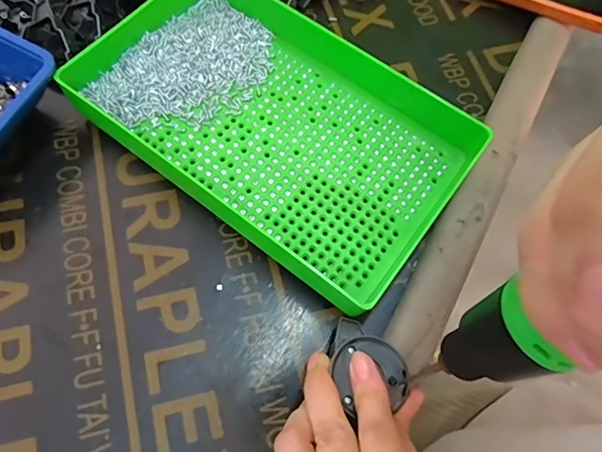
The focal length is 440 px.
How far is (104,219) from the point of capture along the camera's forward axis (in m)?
0.283

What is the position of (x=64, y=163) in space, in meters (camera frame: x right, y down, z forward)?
(-0.162, -0.043, 0.296)

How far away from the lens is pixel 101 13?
0.326 metres

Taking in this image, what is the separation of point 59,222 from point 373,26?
28.3 centimetres

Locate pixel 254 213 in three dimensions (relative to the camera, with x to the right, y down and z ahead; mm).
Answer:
(-30, -8, 281)

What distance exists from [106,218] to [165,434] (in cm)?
13.8

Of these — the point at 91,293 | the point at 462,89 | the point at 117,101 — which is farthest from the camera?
the point at 462,89

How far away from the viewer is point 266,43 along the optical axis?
0.333m

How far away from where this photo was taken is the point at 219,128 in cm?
30.2

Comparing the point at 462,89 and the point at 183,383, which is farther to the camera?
the point at 462,89

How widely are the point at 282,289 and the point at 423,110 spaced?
0.507ft

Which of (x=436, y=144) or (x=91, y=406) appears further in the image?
(x=436, y=144)

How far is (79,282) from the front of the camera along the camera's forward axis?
0.265m

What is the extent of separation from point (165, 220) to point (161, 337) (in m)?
0.076

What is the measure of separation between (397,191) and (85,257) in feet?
0.670

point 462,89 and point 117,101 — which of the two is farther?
point 462,89

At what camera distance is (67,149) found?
300mm

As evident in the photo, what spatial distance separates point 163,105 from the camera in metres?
0.302

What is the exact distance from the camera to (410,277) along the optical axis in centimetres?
28.5

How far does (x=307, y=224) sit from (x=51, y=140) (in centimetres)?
18.9

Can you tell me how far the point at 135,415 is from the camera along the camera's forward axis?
24.0 cm

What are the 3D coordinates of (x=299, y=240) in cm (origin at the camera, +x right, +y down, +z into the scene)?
(-0.1, 0.9, 27.6)

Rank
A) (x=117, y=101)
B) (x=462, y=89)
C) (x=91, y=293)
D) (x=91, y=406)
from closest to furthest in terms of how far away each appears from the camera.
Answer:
(x=91, y=406) < (x=91, y=293) < (x=117, y=101) < (x=462, y=89)
